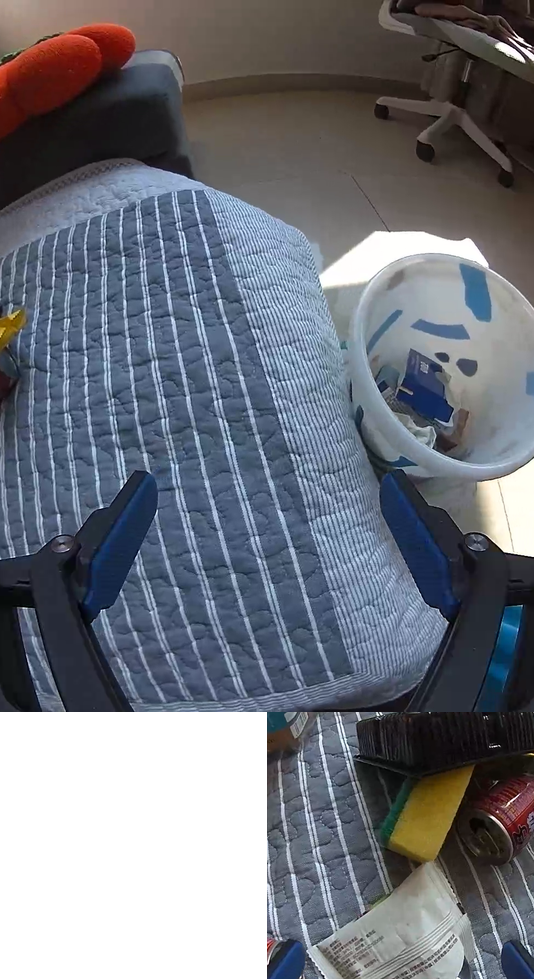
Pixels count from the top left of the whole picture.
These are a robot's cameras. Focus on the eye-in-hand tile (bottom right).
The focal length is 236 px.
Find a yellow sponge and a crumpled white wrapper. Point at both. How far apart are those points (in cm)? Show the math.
Yellow sponge: pixel (431, 812), depth ≈ 11.9 cm
Crumpled white wrapper: pixel (401, 945), depth ≈ 13.0 cm
Offset in the image plane ≈ 7.5 cm
Depth offset = 13.0 - 11.9 = 1.1 cm
Straight-line distance = √(offset in the image plane² + depth offset²) = √(7.5² + 1.1²) = 7.6 cm
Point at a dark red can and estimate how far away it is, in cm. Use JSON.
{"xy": [508, 819], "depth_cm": 13.7}
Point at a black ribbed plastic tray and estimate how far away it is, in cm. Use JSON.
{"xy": [447, 732], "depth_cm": 10.4}
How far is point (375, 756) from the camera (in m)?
0.148
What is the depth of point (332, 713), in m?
0.208
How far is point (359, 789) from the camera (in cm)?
18.4
